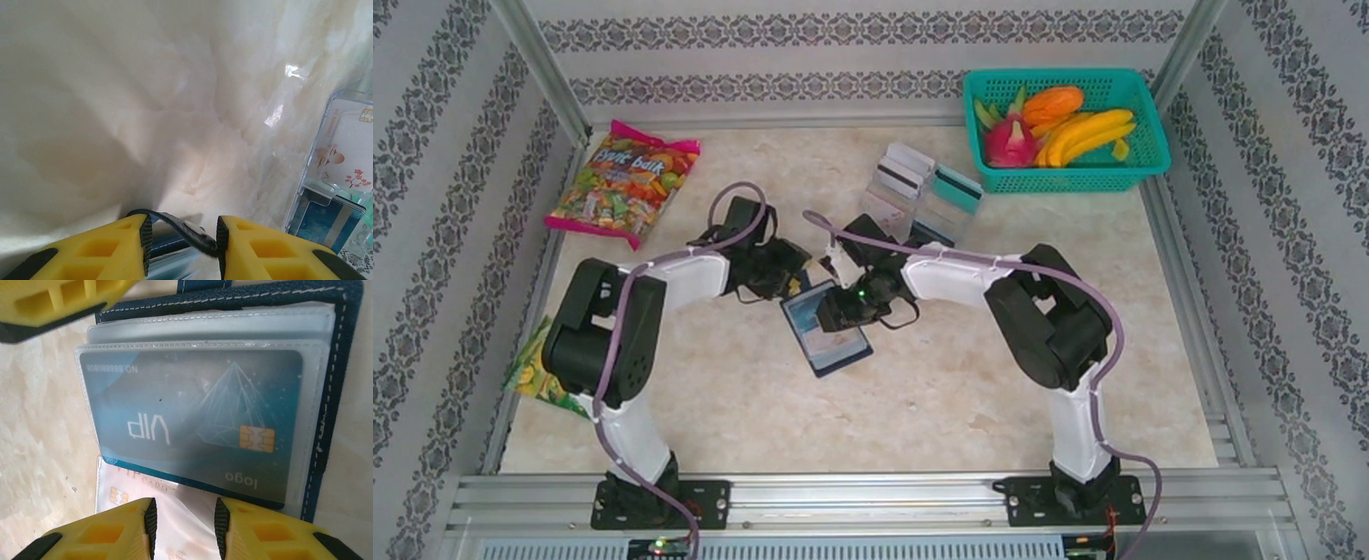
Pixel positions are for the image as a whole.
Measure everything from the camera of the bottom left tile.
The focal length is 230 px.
Question: The teal card at (192, 420) is the target. How far do I shift sideways and vertically to align? Use a full sentence.
Answer: Depth aside, aligning with the teal card at (192, 420) needs a move of 0.002 meters to the right and 0.037 meters up.

Question: Checking alignment with the white card at (131, 491): does the arm go left or right? Use a full sentence.
Answer: In this image, the white card at (131, 491) sits on the gripper's left.

Question: How far forward, along the gripper's axis, is the white card at (131, 491) from the tips of the jaws? Use a full sentence.
Answer: The white card at (131, 491) lies ahead of the gripper tips, along the gripper axis, by 0.020 meters.

